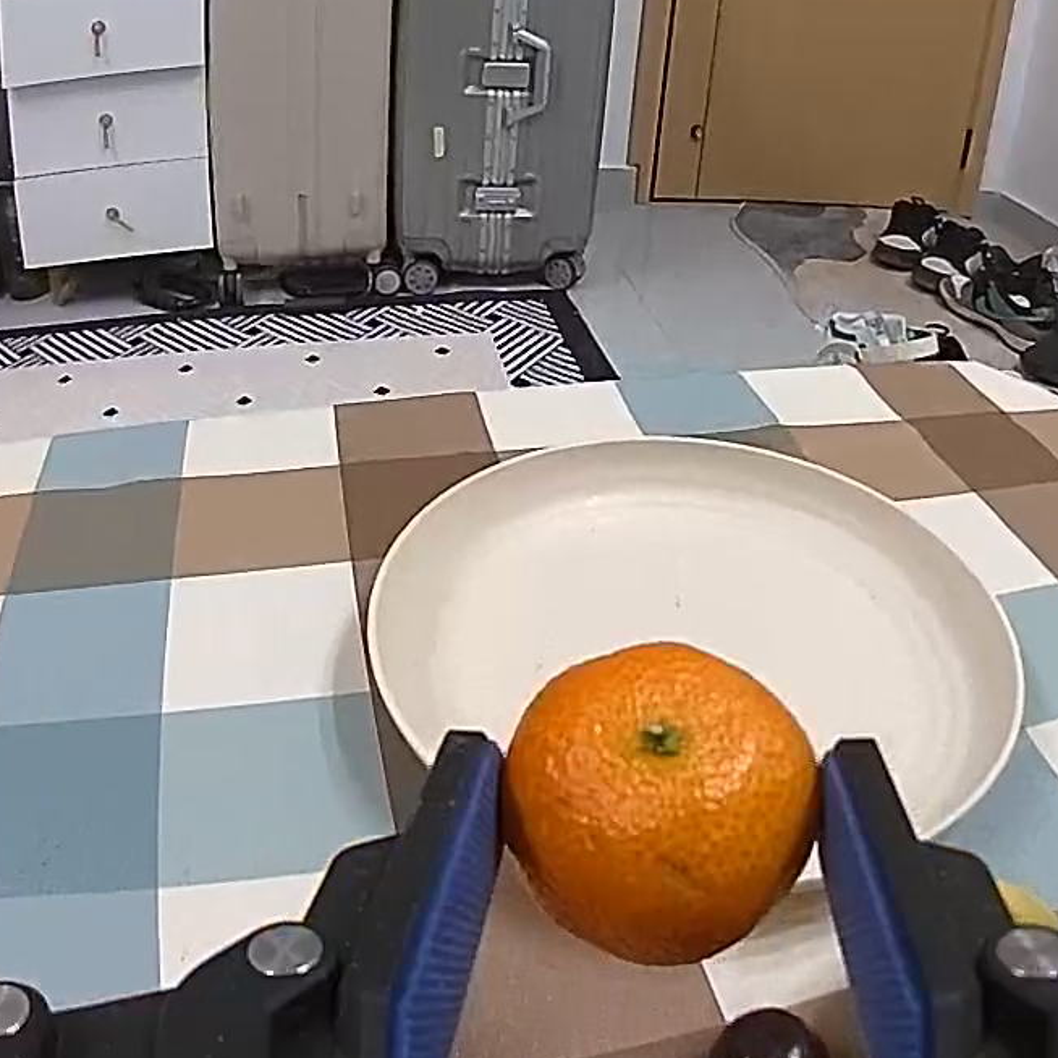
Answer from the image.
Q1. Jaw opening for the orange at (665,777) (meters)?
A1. 0.038 meters

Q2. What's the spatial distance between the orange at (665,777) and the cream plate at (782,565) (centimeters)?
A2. 25.0 centimeters

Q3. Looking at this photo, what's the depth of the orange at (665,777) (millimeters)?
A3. 110 millimeters

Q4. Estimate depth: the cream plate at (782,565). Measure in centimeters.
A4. 35.6 centimeters

